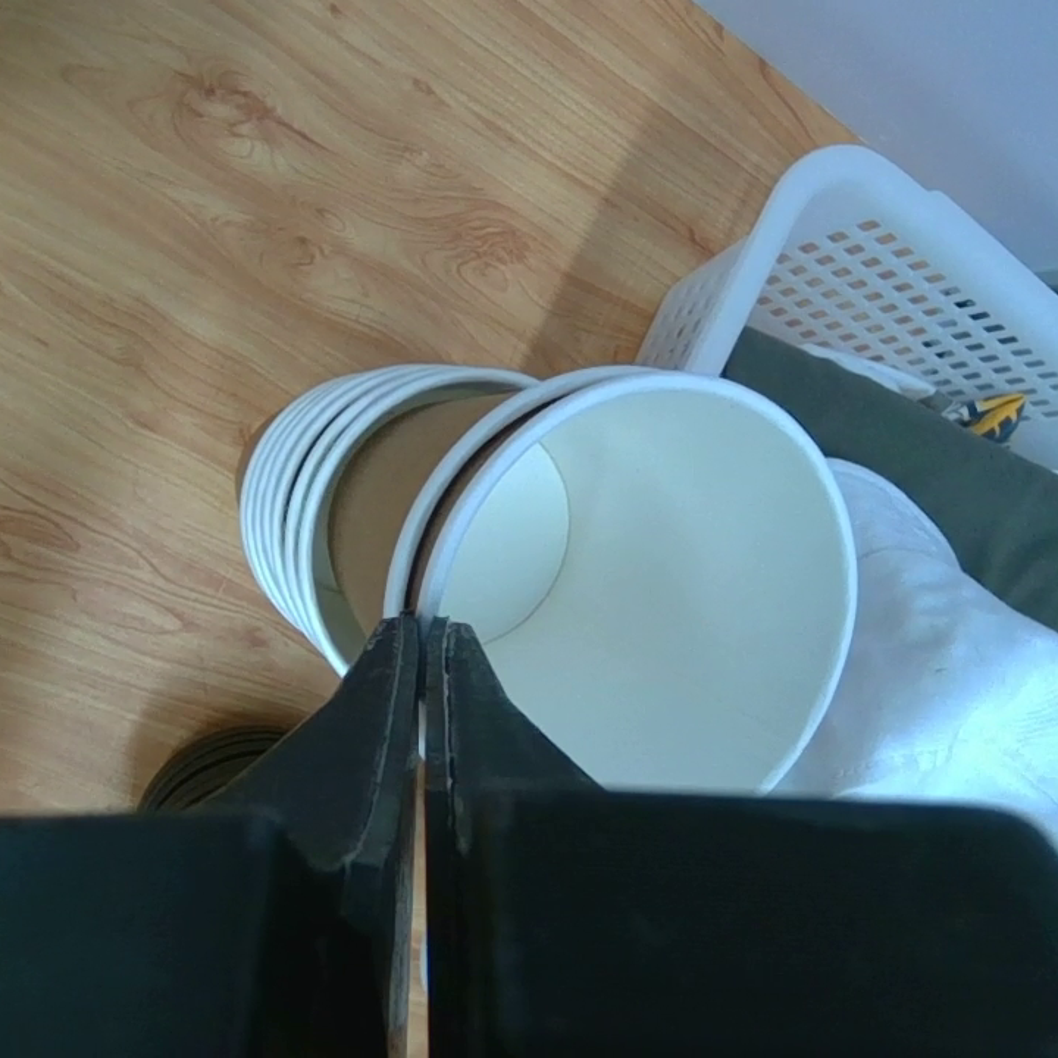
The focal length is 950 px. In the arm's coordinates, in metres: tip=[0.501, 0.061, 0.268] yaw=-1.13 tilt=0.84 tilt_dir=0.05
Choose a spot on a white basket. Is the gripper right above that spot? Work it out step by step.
White basket: at (872, 274)
Going straight down, the gripper lands at: (180, 501)
Error right in the image ≈ 0.272 m
Error up in the image ≈ 0.089 m
Image right, in the arm's axes = (cos(yaw), sin(yaw)) = (cos(-1.13), sin(-1.13)) = (0.427, -0.904)
Image up, in the arm's axes = (-sin(yaw), cos(yaw)) = (0.904, 0.427)
Move = error right × image right + error up × image up = 0.272 × (0.427, -0.904) + 0.089 × (0.904, 0.427) = (0.197, -0.208) m
New position = tip + move = (0.501, 0.061) + (0.197, -0.208) = (0.698, -0.147) m
Distance to move = √(0.197² + (-0.208)²) = 0.286 m
Lined up (within 0.02 m)? 0.286 ≥ 0.02, so no
